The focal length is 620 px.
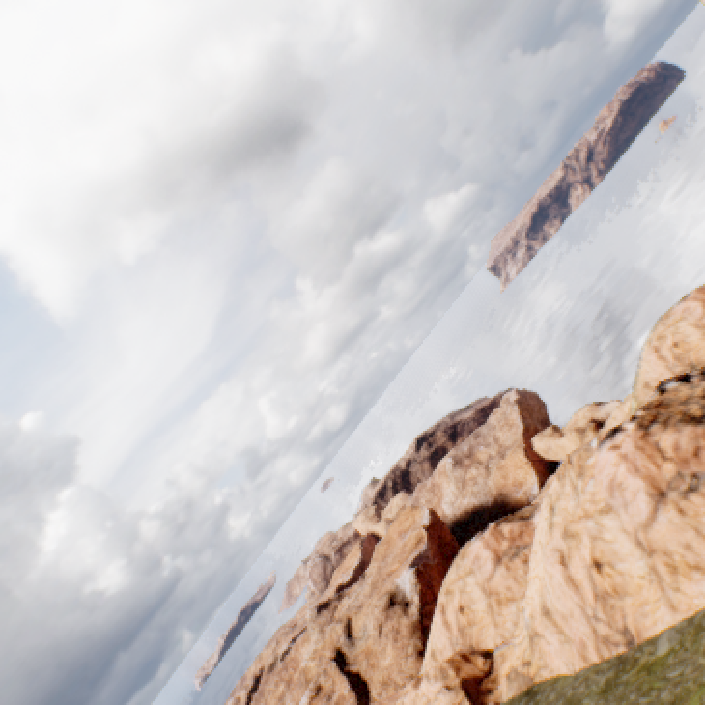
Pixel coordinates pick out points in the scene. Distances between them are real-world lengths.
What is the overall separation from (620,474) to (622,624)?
17.8 feet

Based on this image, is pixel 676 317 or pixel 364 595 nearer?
pixel 676 317

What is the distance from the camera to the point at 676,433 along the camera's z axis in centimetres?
2303

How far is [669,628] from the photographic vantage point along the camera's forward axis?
831 inches

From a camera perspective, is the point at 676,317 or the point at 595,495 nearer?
the point at 595,495

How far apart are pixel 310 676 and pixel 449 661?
111ft

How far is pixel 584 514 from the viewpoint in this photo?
80.9ft

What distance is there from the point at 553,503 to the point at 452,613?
14081 millimetres

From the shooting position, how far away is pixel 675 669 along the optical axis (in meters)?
18.7

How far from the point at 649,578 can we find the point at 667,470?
3.94 m

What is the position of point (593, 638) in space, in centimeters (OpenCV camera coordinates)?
(924, 1090, 2355)

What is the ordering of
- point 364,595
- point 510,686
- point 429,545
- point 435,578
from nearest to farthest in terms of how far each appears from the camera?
point 510,686, point 435,578, point 429,545, point 364,595

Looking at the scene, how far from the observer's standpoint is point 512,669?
92.3 ft

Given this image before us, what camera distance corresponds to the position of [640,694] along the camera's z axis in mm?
19001

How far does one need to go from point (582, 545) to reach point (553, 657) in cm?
529

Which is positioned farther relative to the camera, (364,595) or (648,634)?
(364,595)

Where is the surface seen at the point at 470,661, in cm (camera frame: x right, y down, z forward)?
(590, 1533, 3073)

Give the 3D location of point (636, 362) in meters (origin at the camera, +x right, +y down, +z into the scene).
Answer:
(35.23, 1.21, 75.94)

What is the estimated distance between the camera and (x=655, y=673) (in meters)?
19.4

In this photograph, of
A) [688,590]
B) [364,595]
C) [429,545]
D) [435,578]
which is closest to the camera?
[688,590]

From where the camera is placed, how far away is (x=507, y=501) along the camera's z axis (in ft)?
239

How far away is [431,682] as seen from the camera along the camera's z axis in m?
30.8

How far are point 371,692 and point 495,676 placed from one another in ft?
81.1
